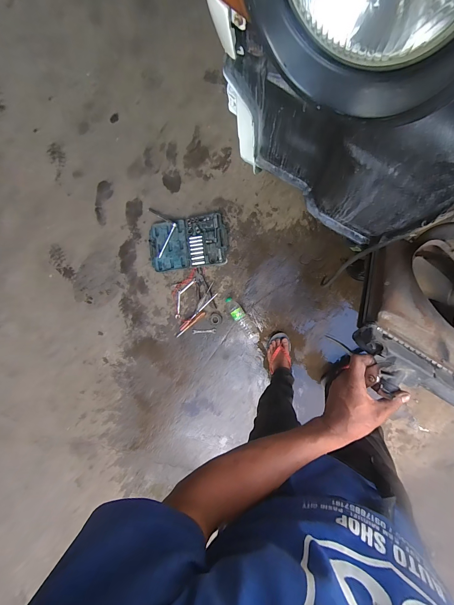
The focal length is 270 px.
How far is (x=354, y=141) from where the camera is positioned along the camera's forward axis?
1.219ft

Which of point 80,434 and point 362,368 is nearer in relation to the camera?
point 362,368

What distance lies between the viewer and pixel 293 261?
4.090 feet

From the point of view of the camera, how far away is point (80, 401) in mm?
1377

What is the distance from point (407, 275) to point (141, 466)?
1471mm

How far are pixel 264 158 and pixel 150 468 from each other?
1461 millimetres

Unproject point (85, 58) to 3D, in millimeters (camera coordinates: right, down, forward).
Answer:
(-667, -1150, 1261)

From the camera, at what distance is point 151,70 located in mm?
1282

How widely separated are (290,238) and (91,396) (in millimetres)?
1275

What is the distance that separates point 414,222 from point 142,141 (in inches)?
50.19

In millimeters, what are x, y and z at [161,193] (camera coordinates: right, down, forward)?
(-317, -528, 1302)

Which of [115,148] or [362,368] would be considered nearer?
[362,368]

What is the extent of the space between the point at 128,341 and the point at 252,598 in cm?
127.7

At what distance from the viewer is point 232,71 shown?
0.417m

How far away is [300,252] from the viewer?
123.8cm

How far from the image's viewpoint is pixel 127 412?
1387 mm

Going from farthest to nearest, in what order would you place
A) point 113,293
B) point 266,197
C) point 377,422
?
point 113,293 > point 266,197 > point 377,422

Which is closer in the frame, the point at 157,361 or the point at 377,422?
the point at 377,422

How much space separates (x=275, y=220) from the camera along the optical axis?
1.240 metres

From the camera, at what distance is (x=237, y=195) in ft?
4.132

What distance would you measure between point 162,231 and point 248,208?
16.97 inches

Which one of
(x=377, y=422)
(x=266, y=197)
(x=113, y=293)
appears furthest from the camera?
(x=113, y=293)

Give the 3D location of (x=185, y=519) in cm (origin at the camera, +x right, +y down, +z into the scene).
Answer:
(-4.3, 22.7, 27.9)
